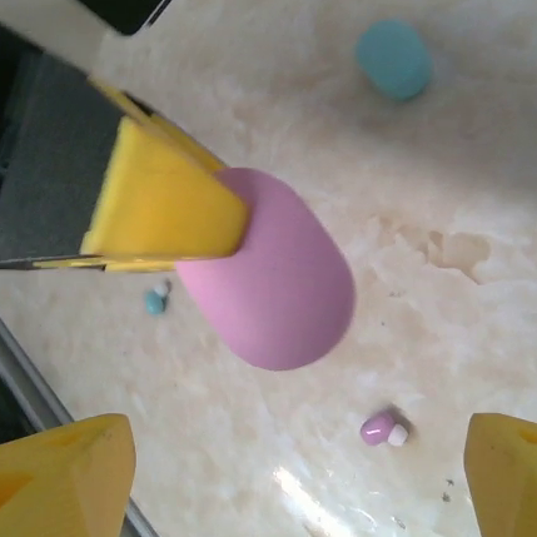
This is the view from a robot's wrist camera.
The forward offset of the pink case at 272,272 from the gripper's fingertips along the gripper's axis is 4.6 centimeters.
